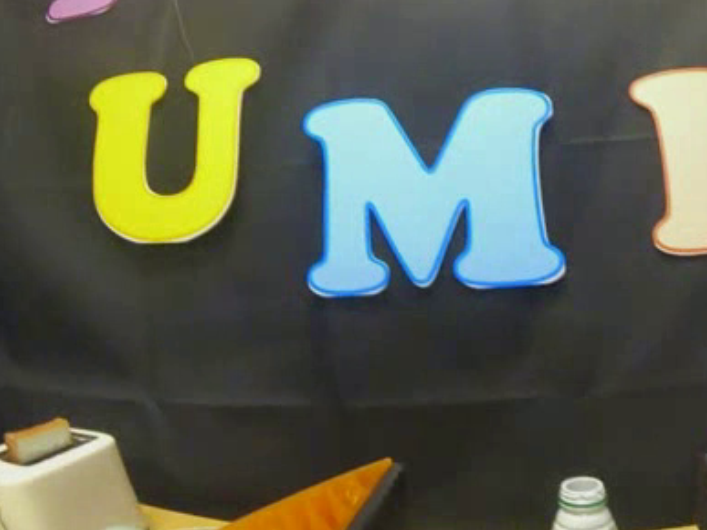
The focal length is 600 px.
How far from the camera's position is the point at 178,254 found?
874 mm

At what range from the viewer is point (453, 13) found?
79.6 centimetres

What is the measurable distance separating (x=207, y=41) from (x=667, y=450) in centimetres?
97.8

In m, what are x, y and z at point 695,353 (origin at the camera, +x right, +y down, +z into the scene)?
(0.444, 0.144, 0.695)

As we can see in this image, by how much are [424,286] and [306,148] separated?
0.903 ft

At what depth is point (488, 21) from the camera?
785 mm

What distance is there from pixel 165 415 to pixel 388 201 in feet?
1.652

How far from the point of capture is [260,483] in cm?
83.7

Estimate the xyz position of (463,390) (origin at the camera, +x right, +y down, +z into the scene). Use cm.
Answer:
(13.9, 19.2, 77.7)

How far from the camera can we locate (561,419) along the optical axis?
743 mm

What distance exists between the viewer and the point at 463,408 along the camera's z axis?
77.6 cm

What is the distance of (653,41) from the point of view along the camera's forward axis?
72.6cm

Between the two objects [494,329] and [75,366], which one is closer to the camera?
[494,329]

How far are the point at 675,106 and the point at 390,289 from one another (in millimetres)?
489

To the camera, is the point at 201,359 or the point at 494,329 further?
the point at 201,359

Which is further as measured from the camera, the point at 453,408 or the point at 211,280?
the point at 211,280

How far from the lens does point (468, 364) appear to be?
2.546 ft

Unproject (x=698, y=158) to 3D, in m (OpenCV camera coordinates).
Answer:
(0.458, -0.167, 0.697)

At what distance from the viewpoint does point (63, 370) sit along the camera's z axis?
914mm

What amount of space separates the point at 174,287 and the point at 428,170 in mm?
421

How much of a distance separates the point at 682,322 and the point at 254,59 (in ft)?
2.489
